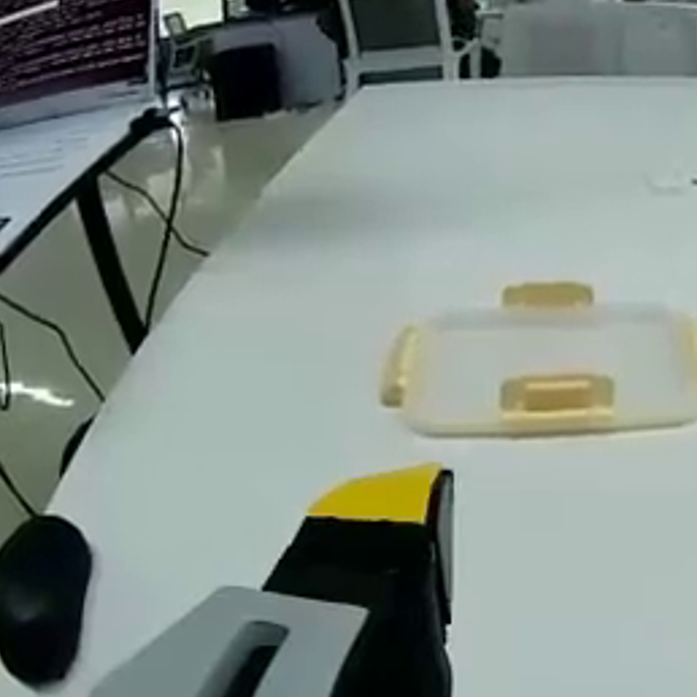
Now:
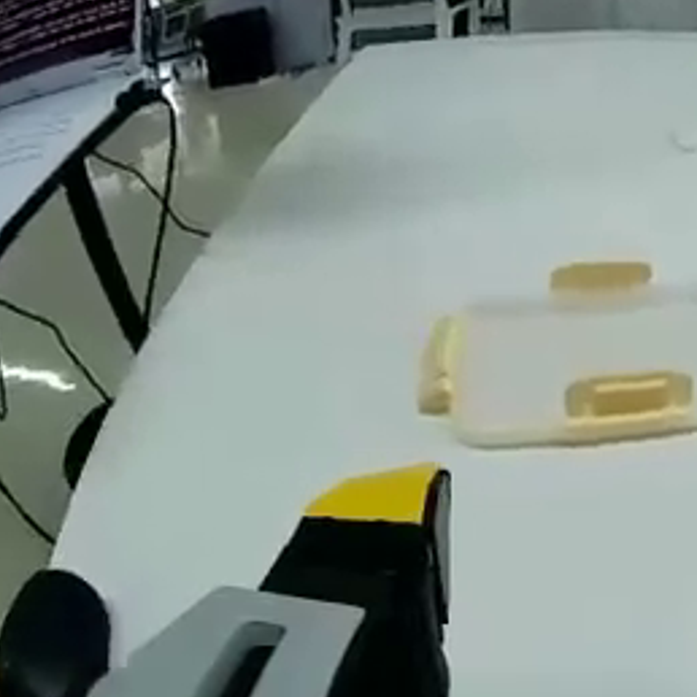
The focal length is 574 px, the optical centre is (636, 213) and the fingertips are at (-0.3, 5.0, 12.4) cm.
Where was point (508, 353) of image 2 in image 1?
[461, 358]
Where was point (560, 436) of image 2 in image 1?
[499, 428]
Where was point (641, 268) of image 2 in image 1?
[584, 289]
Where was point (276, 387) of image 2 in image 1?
[259, 381]
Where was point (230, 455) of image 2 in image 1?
[214, 435]
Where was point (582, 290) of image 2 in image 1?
[530, 306]
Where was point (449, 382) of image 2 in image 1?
[405, 379]
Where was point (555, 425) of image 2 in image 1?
[494, 418]
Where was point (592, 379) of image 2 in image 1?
[524, 378]
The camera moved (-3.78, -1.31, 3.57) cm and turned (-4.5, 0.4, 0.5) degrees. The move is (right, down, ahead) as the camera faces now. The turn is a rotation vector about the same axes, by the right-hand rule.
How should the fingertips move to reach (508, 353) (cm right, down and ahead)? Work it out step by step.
In image 1: (461, 358)
Lens distortion: too large to triangulate
Depth by eye ≈ 31.0 cm
Right of the camera ≈ -7.2 cm
Down from the camera ≈ 7.8 cm
From the fingertips = (right, down, depth) - fingertips = (-7.2, 7.8, 31.0) - (-0.3, 5.0, 12.4) = (-6.9, 2.8, 18.6) cm
Would the fingertips close on that exact spot? no
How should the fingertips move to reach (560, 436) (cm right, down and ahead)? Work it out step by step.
In image 1: (499, 428)
Lens distortion: too large to triangulate
Depth by eye ≈ 25.7 cm
Right of the camera ≈ -3.6 cm
Down from the camera ≈ 10.6 cm
From the fingertips = (right, down, depth) - fingertips = (-3.6, 10.6, 25.7) - (-0.3, 5.0, 12.4) = (-3.3, 5.6, 13.3) cm
Would the fingertips close on that exact spot? no
